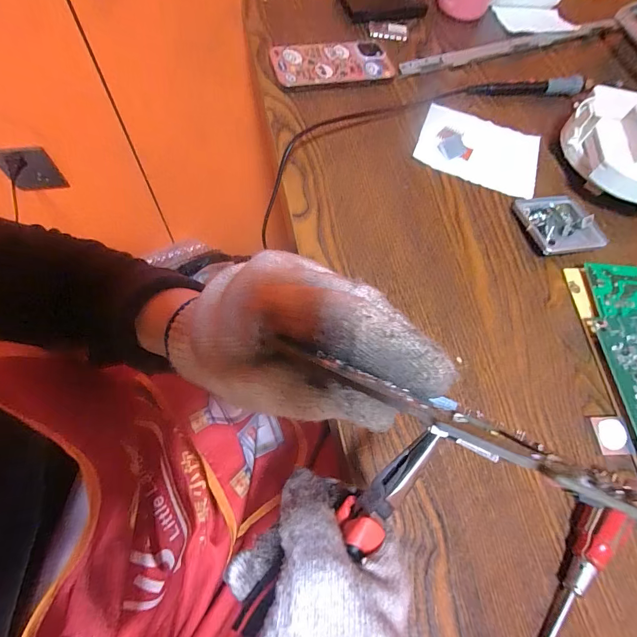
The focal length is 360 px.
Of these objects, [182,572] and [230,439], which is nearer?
[182,572]

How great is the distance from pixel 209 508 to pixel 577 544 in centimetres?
30.0

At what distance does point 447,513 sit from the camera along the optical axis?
24.8 cm

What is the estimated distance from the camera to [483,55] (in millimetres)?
436

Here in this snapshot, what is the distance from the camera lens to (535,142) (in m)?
0.392

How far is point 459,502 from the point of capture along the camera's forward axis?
25.1 cm

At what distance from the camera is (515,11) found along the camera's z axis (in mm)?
487

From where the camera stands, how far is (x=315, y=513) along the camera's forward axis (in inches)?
6.43

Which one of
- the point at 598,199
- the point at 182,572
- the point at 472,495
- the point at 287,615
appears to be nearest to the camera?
the point at 287,615

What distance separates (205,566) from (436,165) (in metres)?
0.452

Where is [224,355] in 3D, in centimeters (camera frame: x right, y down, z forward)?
(-3.9, 1.5, 14.9)

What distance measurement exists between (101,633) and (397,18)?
65.5 centimetres

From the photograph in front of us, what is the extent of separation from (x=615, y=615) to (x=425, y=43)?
23.53 inches

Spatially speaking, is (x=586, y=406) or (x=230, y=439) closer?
(x=586, y=406)

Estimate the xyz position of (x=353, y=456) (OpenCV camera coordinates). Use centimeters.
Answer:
(2.5, 10.0, 25.8)

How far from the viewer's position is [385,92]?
0.418 meters

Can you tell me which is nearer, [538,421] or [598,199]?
[538,421]

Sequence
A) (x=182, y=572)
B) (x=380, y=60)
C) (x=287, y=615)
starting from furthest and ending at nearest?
(x=380, y=60), (x=182, y=572), (x=287, y=615)

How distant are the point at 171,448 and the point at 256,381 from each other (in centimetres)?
26.4

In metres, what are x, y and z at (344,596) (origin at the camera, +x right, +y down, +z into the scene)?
(0.010, 0.105, 0.136)

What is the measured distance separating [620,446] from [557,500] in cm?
6.6

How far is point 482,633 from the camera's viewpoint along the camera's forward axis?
222mm

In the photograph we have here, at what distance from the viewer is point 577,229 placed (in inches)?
13.61
